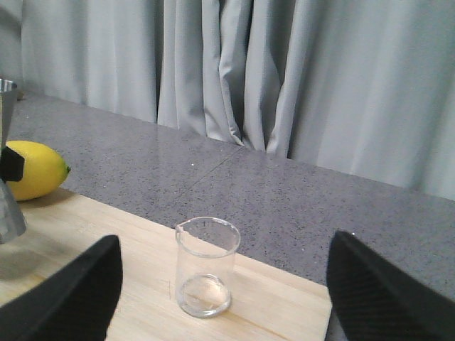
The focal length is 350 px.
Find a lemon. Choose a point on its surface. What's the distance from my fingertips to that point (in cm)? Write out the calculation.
Where the fingertips would meet: at (232, 257), depth ≈ 11.7 cm
Lemon: at (46, 170), depth ≈ 36.8 cm
Ahead = object depth − fingertip depth = 36.8 − 11.7 = 25.1 cm
Right of the fingertips ≈ -19.3 cm
Down from the fingertips ≈ -2.4 cm
Distance = √(ahead² + right² + down²) = √(25.1² + (-19.3)² + (-2.4)²) = 31.8 cm
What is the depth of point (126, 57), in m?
0.713
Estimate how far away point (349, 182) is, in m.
0.567
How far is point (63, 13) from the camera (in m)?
0.742
